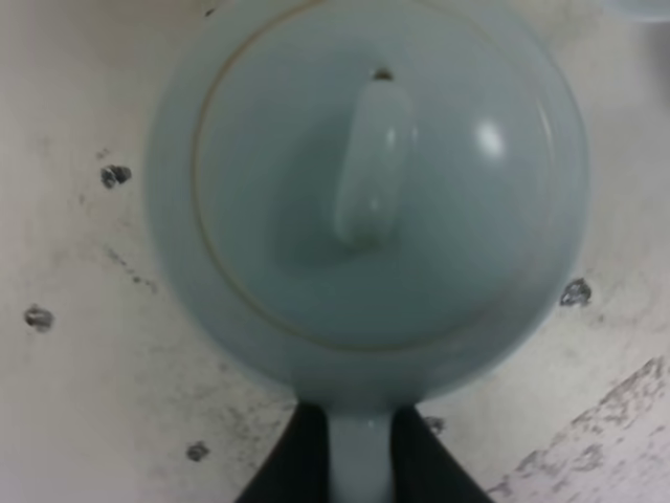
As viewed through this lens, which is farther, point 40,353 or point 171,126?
point 40,353

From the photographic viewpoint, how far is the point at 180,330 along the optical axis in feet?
0.791

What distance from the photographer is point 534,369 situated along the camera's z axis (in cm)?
22.7

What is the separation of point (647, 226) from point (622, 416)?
2.68 inches

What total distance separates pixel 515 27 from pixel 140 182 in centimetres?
13.7

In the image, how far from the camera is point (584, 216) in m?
0.211

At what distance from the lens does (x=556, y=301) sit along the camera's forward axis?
0.716ft

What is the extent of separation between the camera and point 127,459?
256 mm

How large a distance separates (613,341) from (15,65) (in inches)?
9.07

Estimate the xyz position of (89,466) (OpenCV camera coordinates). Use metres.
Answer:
(-0.099, 0.087, 0.259)

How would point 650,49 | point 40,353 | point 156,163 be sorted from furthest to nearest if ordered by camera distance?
point 40,353 > point 156,163 > point 650,49

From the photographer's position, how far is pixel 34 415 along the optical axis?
257 mm

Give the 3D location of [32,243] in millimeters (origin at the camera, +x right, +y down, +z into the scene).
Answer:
(-113, -2, 241)

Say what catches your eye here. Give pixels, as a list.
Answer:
- teapot [366,189]

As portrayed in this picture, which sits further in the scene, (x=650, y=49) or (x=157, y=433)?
(x=157, y=433)

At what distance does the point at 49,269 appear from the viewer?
242 mm

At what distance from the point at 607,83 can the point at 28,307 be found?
0.222 metres

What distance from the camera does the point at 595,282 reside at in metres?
0.218
